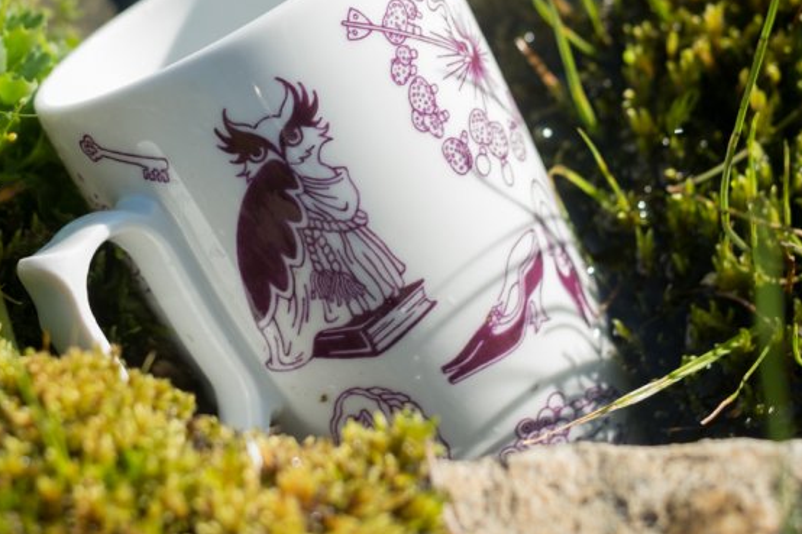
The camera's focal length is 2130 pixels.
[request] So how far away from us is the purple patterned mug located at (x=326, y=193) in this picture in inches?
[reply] 15.4
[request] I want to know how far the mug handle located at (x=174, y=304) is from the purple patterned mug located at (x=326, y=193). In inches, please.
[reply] 1.4
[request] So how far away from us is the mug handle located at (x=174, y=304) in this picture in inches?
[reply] 15.7
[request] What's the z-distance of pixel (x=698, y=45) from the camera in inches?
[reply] 17.6
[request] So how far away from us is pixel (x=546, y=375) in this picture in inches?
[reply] 16.1
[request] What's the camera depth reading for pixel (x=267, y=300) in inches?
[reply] 15.6
